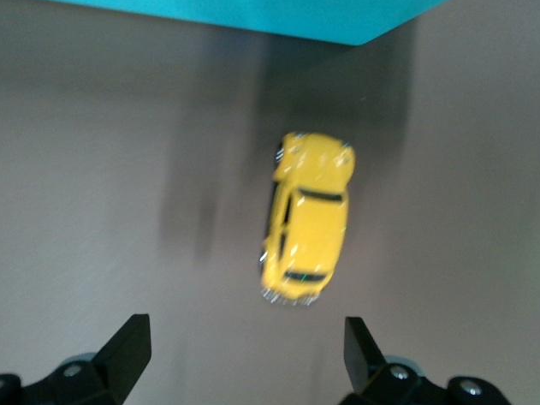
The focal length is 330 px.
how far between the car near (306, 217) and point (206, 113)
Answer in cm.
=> around 9.1 centimeters
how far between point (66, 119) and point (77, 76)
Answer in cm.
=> around 2.6 centimeters
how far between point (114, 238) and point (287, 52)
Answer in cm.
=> around 16.1 centimeters
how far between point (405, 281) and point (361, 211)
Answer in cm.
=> around 6.5 centimeters
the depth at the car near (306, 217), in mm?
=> around 199 millimeters
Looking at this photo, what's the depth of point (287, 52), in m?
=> around 0.214 meters
